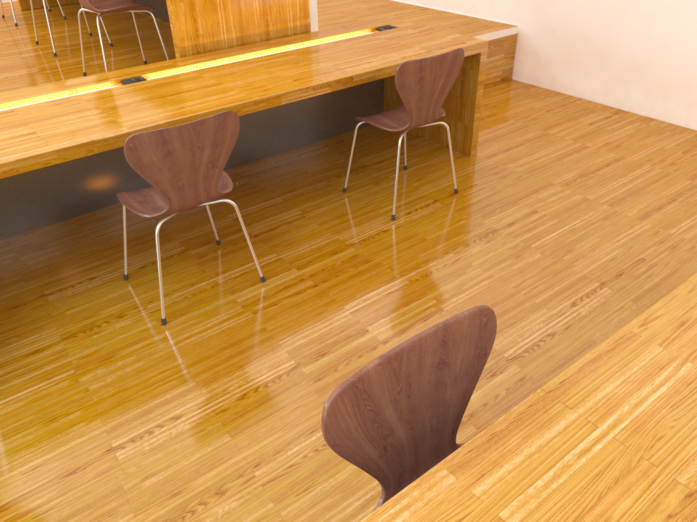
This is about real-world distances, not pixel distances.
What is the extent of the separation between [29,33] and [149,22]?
32.9 inches

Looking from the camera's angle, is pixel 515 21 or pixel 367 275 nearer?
pixel 367 275

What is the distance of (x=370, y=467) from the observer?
39.7 inches

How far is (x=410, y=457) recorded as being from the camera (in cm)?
107

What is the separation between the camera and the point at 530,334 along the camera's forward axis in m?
2.05

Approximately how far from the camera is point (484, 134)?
3.56m

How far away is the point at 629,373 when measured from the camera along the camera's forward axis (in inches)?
41.1

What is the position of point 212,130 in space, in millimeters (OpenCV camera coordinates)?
(-435, -416, 1926)

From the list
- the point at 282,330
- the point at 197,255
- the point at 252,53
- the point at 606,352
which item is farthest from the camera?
the point at 252,53

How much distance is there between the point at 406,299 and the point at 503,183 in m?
1.11

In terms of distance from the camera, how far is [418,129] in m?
3.55

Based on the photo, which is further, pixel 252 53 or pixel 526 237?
pixel 252 53

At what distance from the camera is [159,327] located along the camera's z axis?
2.12 metres

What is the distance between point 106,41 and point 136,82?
190 centimetres

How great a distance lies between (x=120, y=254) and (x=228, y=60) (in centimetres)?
104

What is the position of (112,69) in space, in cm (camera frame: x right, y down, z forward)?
(-138, -112, 352)

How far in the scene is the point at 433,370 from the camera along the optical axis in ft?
3.44

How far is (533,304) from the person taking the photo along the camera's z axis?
219 cm

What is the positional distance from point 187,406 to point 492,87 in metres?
3.36

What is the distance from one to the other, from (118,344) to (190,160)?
677 mm

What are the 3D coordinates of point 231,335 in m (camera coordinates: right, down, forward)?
(-0.40, 0.26, 2.08)

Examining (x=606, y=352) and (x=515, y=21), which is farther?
(x=515, y=21)

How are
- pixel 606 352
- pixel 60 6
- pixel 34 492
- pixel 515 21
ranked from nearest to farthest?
pixel 606 352, pixel 34 492, pixel 515 21, pixel 60 6
